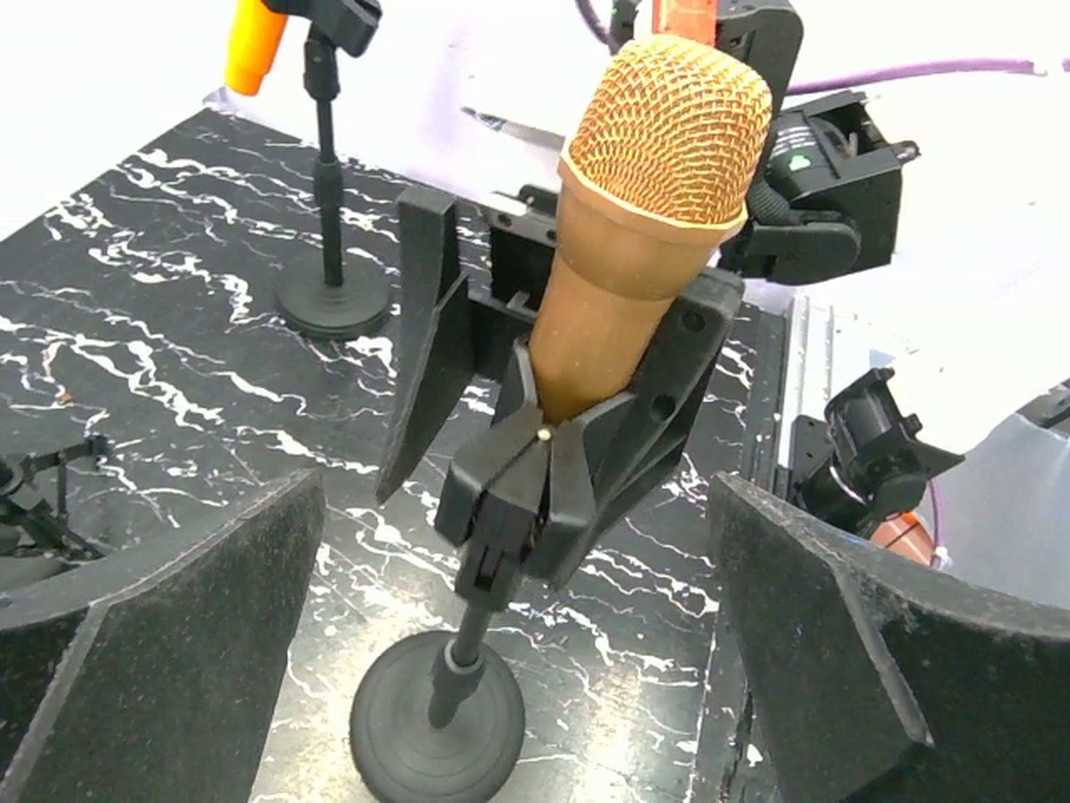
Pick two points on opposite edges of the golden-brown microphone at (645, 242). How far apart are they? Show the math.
True size: about 4.1 cm
Endpoints: (561, 196), (699, 271)
Size in pixels = sqrt((699 - 561)^2 + (271 - 196)^2) = 157 px
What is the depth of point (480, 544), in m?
0.18
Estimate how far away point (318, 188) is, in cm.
51.9
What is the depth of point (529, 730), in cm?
42.2
